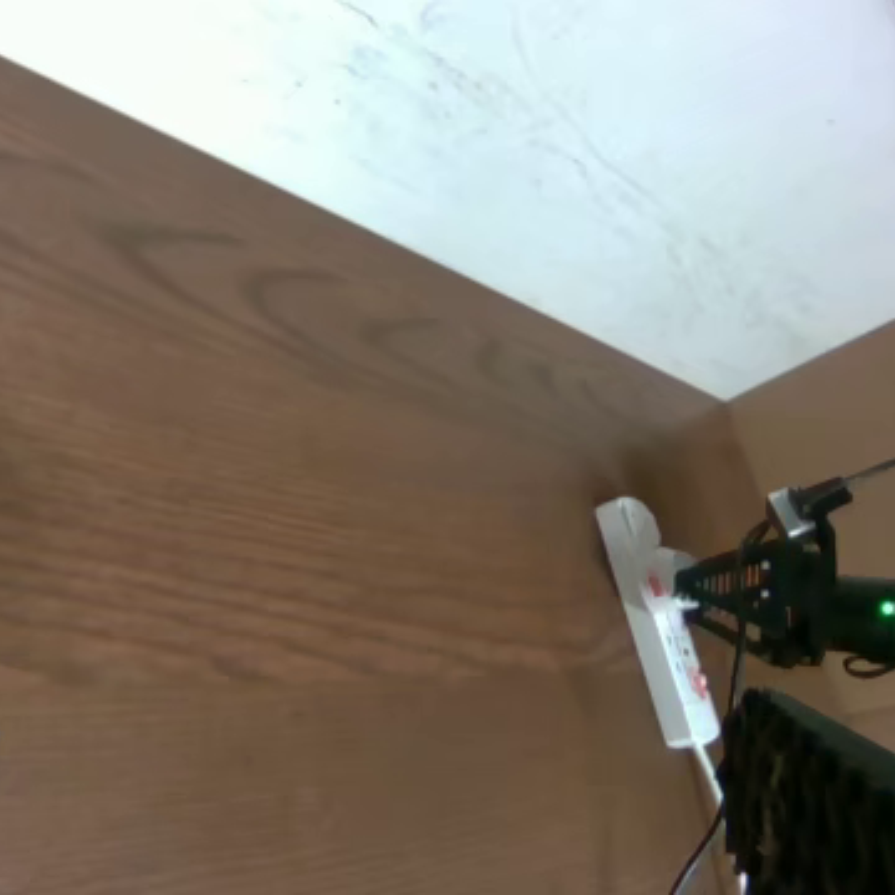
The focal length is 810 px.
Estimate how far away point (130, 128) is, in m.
0.506
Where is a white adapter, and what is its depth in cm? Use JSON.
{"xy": [642, 560], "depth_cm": 67.1}
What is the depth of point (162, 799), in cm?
34.3
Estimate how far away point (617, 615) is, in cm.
67.1
